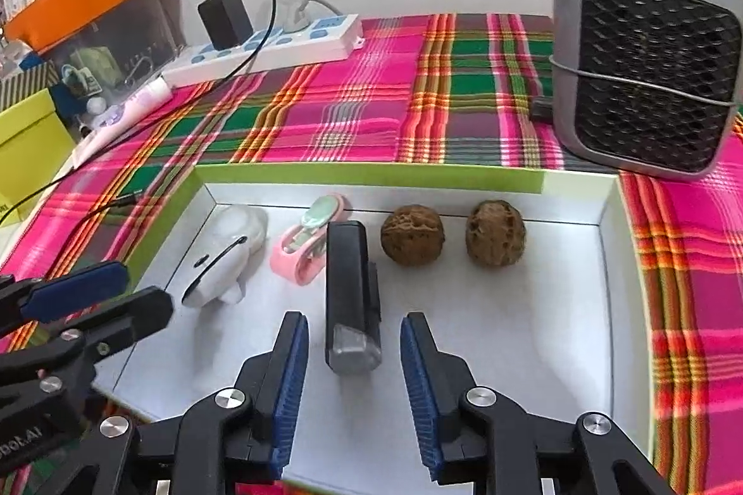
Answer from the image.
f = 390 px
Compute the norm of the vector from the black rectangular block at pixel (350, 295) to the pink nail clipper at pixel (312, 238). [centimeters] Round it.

They're about 4 centimeters apart.

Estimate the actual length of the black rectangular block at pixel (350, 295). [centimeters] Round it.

It measures roughly 7 centimeters.

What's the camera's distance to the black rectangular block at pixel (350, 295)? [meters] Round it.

Looks like 0.15 meters.

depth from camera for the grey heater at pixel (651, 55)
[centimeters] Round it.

Maybe 13 centimeters.

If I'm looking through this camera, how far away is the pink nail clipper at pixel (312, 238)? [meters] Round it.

0.19 meters.

